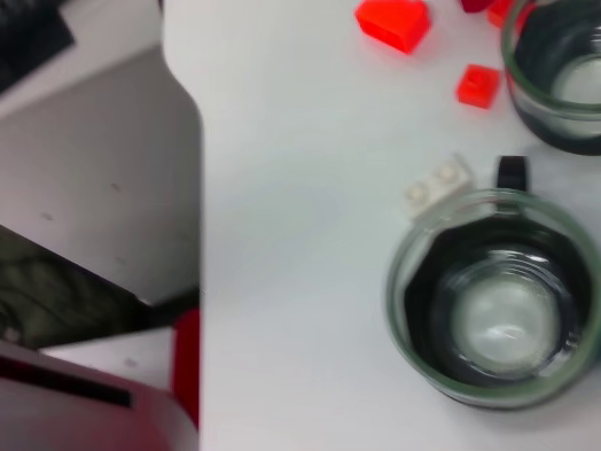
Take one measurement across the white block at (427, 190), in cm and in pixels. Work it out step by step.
Physical size ≈ 3.2 cm
Edge pixels: (405, 203), (467, 168)
Size in pixels = √((467 − 405)² + (203 − 168)²) = 71 px
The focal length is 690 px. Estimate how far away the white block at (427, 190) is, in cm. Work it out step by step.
Distance from the camera = focal length × physical size ÷ size in pixels = 690 × 3.2 ÷ 71 = 31.1 cm
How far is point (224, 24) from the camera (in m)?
0.399
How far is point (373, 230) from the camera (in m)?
0.319
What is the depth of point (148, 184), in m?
0.896
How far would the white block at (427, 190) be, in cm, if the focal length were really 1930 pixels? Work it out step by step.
Distance from the camera = focal length × physical size ÷ size in pixels = 1930 × 3.2 ÷ 71 = 87.0 cm
